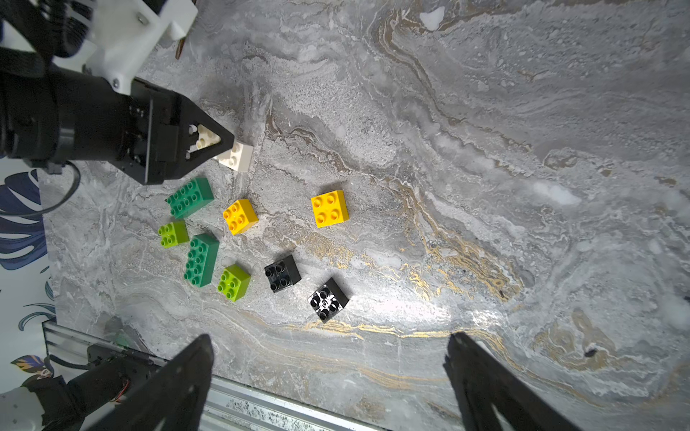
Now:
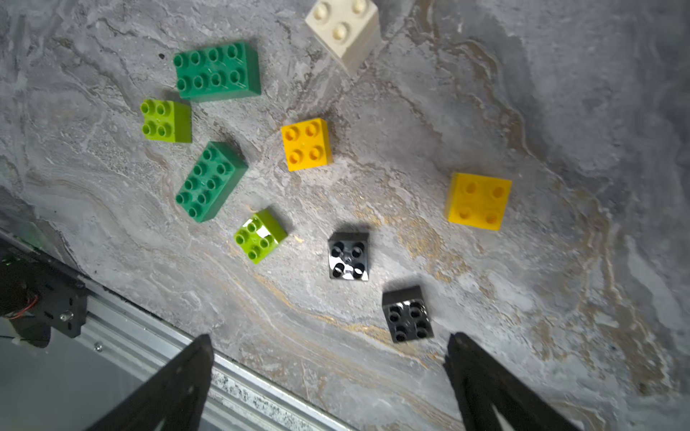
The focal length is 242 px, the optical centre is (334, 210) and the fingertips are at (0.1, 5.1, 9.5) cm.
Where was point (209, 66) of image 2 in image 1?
[183, 196]
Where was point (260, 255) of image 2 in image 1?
[233, 294]
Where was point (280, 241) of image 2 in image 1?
[244, 280]
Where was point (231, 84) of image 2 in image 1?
[193, 201]
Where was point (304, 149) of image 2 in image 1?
[235, 219]
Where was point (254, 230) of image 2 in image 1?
[225, 278]
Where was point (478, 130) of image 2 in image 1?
[320, 169]
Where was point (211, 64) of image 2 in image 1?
[183, 195]
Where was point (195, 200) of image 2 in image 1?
[194, 274]
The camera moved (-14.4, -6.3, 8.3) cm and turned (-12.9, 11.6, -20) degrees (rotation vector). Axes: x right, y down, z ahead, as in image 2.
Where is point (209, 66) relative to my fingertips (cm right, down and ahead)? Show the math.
Same point in image 1: (183, 196)
Lens distortion: small
Without the rotation = (183, 196) rotated by (12.9, -11.6, 20) degrees = (119, 58)
Disparity in x = 119 - 209 = -90 px
Pixels from centre = 119 - 334 = -215 px
Depth = (focal length * move right - pixels from centre * move ahead) / disparity = (242 * (-14.4) - (-215) * 8.3) / (-90) = (-3484.8 - (-1784.5)) / (-90) = -1700.3 / (-90) = 18.9 cm
Right of the camera ≈ -9.8 cm
Down from the camera ≈ -10.6 cm
From the fingertips = (right, down, depth) - fingertips = (-9.8, -10.6, 18.9) - (0.1, 5.1, 9.5) = (-9.9, -15.7, 9.4) cm
Between the fingers? no
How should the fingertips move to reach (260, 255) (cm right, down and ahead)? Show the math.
Same point in image 1: (233, 294)
Lens distortion: small
Without the rotation = (233, 294) rotated by (12.9, -11.6, 20) degrees = (159, 193)
Disparity in x = 159 - 260 = -101 px
Pixels from centre = 159 - 334 = -175 px
Depth = (focal length * move right - pixels from centre * move ahead) / disparity = (242 * (-14.4) - (-175) * 8.3) / (-101) = (-3484.8 - (-1452.5)) / (-101) = -2032.3 / (-101) = 20.1 cm
Right of the camera ≈ -6.2 cm
Down from the camera ≈ 3.5 cm
From the fingertips = (right, down, depth) - fingertips = (-6.2, 3.5, 20.1) - (0.1, 5.1, 9.5) = (-6.3, -1.6, 10.6) cm
Between the fingers? no
